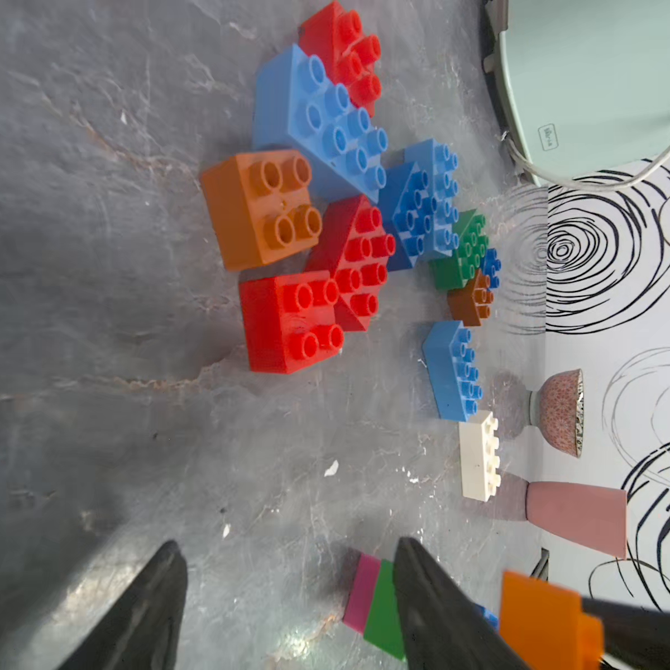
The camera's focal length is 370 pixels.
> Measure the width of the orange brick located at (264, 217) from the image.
About 3.6cm
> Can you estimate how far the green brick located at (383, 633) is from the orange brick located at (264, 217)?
About 17.9cm
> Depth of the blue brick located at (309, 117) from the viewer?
About 13.1cm
